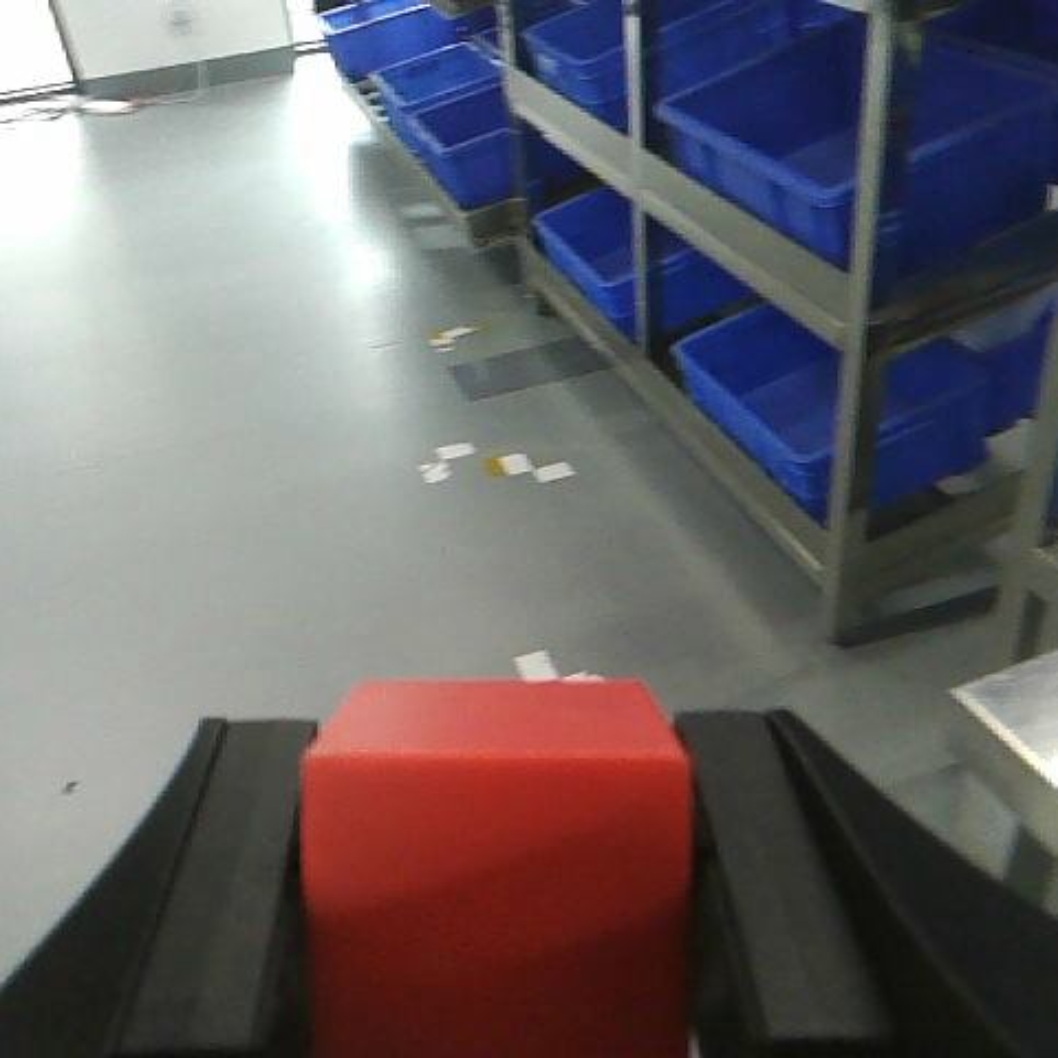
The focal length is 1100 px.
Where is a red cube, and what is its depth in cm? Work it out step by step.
Pixel: (499, 827)
Opposite edges: (303, 869), (688, 869)
Size in the image = 688 - 303 = 385 px
Real size ≈ 3.3 cm
Distance = focal length · real size / size in the image = 1100 · 3.3 / 385 = 9.4 cm
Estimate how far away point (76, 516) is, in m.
2.04
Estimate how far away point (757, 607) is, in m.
1.59
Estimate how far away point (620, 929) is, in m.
0.10
